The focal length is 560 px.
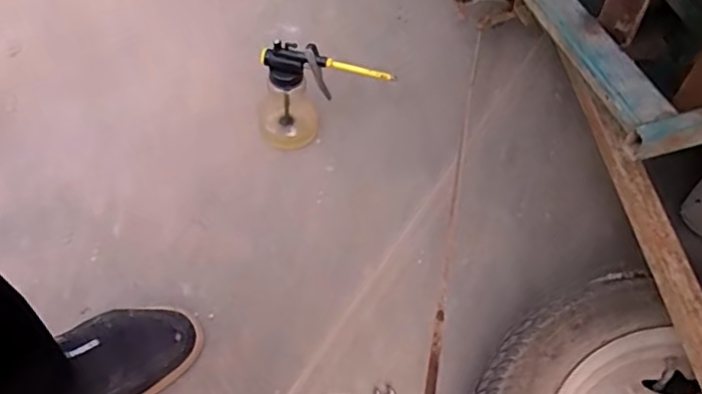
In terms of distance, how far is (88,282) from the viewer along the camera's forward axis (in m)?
0.66

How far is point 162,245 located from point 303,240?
0.573 feet

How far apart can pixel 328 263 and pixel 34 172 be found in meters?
0.41

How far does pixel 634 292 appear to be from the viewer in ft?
1.93

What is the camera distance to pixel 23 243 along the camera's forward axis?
0.67 meters

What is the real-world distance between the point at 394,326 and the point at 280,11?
0.50m

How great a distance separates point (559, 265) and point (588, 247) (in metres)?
0.04

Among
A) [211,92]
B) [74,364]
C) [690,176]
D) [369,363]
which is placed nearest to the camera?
[74,364]

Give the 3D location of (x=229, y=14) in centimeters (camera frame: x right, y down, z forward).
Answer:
(-18.6, -27.8, 85.3)

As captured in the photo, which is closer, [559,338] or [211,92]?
[559,338]

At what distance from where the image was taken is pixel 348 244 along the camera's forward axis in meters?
0.69

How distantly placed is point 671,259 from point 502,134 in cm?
29.1

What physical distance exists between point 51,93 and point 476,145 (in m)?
0.61

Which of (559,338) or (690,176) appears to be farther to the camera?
(690,176)

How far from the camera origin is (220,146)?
75.0cm

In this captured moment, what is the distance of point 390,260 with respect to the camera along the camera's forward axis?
68.3 centimetres

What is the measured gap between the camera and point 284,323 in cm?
65.7

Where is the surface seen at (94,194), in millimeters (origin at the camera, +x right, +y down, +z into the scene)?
(-330, -4, 711)

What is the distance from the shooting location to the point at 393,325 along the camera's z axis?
2.145ft

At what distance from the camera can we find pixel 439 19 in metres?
0.81

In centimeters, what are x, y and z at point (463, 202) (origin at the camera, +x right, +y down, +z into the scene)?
(14.1, 0.8, 71.1)

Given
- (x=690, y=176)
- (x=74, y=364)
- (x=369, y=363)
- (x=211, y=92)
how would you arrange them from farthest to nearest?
1. (x=211, y=92)
2. (x=690, y=176)
3. (x=369, y=363)
4. (x=74, y=364)
